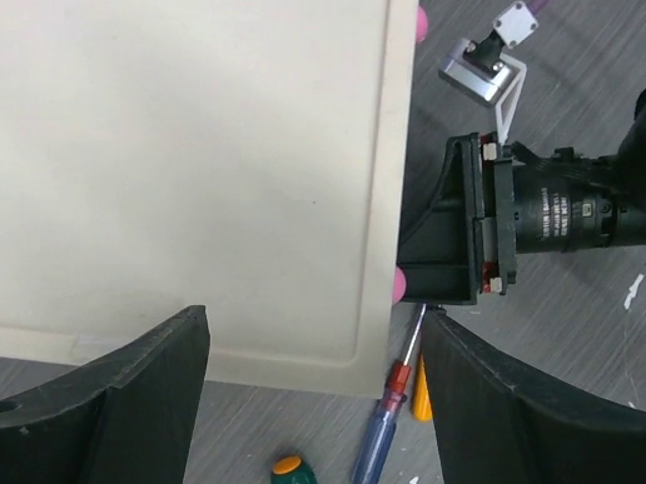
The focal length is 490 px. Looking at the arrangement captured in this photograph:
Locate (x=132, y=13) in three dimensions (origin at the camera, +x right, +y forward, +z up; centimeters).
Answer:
(-6.6, 17.0, 7.9)

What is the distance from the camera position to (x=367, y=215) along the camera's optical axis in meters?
0.161

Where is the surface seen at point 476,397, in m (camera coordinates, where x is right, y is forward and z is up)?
(0.030, 0.096, -0.031)

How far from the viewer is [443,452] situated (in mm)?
119

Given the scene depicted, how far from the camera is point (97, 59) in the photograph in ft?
0.551

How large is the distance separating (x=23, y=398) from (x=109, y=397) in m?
0.014

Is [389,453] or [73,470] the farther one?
[389,453]

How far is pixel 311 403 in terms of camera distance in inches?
15.10

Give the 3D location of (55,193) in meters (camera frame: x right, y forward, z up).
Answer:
(-0.088, 0.161, 0.016)

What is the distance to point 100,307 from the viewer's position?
0.157 meters

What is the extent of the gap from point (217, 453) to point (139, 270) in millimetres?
271

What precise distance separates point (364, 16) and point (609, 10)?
366 mm

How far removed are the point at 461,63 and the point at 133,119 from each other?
0.207m

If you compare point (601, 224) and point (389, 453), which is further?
point (389, 453)

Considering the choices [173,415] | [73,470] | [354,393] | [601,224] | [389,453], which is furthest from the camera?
[389,453]

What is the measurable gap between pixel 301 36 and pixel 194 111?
44 mm

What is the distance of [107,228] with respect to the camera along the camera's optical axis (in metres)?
0.160

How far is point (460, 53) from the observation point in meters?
0.296

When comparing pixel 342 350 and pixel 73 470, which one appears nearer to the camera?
pixel 73 470

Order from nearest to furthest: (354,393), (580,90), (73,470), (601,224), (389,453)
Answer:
(73,470), (354,393), (601,224), (389,453), (580,90)

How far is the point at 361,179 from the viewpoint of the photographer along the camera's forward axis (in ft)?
0.532

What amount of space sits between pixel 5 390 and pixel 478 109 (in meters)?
0.449

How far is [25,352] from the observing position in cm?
15.2
